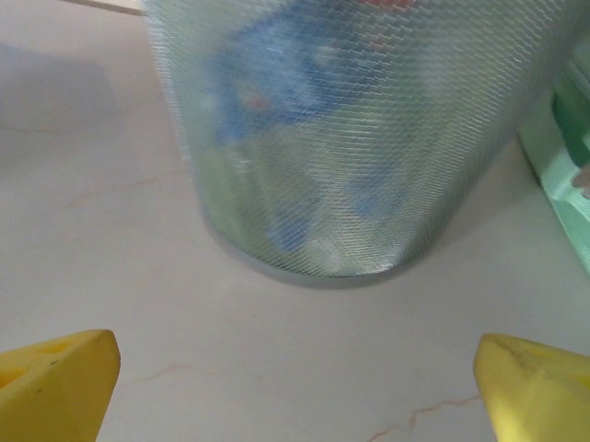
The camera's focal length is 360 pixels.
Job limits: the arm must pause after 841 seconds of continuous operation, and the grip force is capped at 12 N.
Which lies at a shorter distance from the camera: the point at <336, 302> or the bin located at <341, 138>?
bin located at <341, 138>
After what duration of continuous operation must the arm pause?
841 seconds
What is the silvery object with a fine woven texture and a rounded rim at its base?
It is a metal mesh bin or basket.
How far does the point at <247, 235> sit from the bin located at <341, 138>, in m? Number only.
0.101
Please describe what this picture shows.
The picture shows a silver mesh container holding some colourful items on a pale, veined surface, with yellow gripper fingers at the lower corners and a mint-green object at the right.
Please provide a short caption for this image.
Mesh container viewed between yellow gripper fingers
